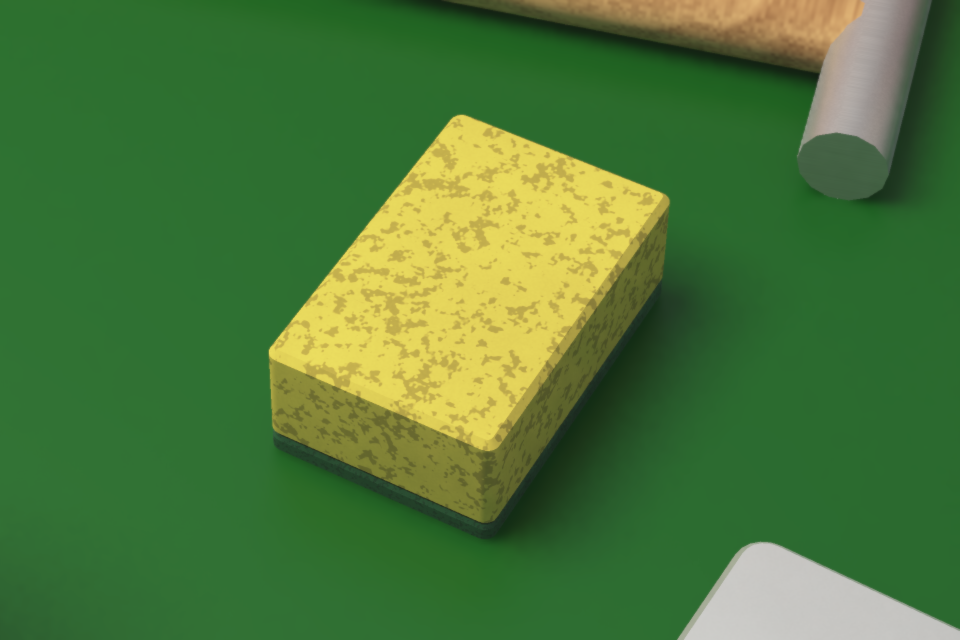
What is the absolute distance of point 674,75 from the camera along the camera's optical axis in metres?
0.925

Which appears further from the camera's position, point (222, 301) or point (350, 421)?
point (222, 301)

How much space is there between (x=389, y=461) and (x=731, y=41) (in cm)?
19.4

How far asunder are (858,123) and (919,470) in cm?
11.1

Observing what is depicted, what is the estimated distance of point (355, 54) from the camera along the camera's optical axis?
92.8 centimetres

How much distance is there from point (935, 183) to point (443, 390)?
0.190m

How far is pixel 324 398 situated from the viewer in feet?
2.609

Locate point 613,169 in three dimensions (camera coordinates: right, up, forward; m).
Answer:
(0.039, 0.044, 0.897)

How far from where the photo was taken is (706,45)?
92.0cm

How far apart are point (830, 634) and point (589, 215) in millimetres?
136

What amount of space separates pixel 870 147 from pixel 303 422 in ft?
0.618

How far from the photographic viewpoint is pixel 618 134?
0.907 meters

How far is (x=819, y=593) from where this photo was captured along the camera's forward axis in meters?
0.780

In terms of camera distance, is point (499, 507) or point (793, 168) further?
point (793, 168)

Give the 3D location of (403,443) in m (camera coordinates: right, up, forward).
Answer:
(-0.020, -0.032, 0.791)

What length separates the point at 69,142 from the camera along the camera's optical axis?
900 millimetres

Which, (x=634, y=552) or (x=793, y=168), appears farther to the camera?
(x=793, y=168)

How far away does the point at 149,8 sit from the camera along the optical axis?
37.01 inches

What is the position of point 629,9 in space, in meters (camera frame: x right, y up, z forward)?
(0.045, 0.094, 0.917)

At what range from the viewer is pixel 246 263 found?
34.22 inches

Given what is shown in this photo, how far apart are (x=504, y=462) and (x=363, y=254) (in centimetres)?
7.3
